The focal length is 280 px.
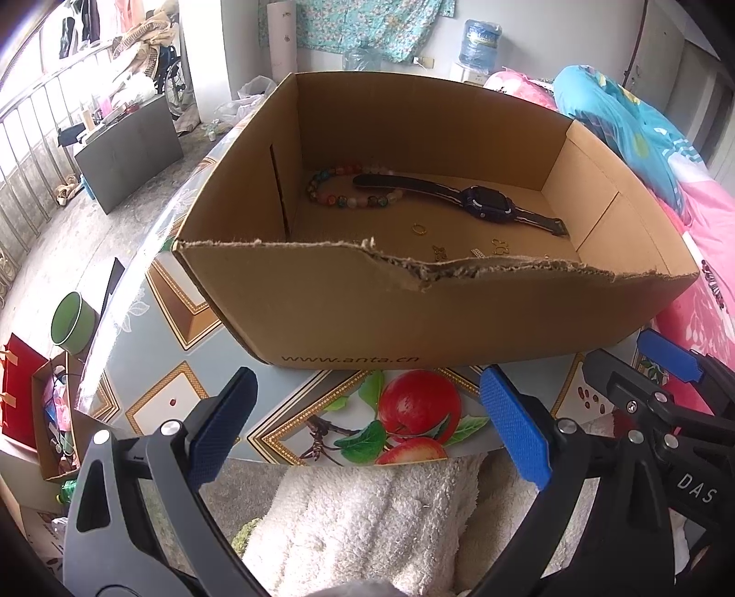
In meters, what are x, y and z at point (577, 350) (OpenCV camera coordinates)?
(0.148, 0.041, 0.158)

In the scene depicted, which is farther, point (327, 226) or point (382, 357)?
point (327, 226)

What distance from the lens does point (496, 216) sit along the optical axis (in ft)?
0.740

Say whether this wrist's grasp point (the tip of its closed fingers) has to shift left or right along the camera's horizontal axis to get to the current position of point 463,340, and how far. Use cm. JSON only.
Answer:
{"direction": "right", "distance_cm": 4.4}

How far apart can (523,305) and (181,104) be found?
2.412 meters

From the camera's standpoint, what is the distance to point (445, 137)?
23.1 centimetres

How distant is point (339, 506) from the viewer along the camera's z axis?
132 millimetres

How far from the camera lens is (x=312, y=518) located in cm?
13.1

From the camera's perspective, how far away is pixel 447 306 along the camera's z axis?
9.3cm

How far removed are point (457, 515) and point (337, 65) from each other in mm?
2378

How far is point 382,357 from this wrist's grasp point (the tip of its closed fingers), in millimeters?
14

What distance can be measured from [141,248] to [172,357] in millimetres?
137

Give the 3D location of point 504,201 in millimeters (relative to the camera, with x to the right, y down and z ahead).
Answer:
(124, -85, 230)

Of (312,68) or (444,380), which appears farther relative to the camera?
(312,68)

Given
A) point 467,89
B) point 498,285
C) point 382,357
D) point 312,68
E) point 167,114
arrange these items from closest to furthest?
point 498,285, point 382,357, point 467,89, point 167,114, point 312,68

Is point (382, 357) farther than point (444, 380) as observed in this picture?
No

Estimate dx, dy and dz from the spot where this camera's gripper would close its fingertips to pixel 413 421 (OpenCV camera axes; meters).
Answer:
(0.027, 0.042, 0.024)

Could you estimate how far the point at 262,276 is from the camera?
3.17 inches

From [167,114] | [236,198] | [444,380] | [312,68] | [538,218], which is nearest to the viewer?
[236,198]

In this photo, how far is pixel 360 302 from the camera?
92 mm

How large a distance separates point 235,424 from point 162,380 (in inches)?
4.62

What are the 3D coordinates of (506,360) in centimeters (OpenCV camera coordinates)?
(8.7, 4.3, 16.1)

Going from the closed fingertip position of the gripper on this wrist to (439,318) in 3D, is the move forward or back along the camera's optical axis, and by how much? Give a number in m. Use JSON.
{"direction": "back", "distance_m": 0.028}

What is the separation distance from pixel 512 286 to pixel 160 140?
1.647 m

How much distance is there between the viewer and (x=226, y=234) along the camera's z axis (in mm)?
110

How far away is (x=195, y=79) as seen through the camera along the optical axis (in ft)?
3.739

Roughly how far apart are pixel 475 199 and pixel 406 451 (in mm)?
206
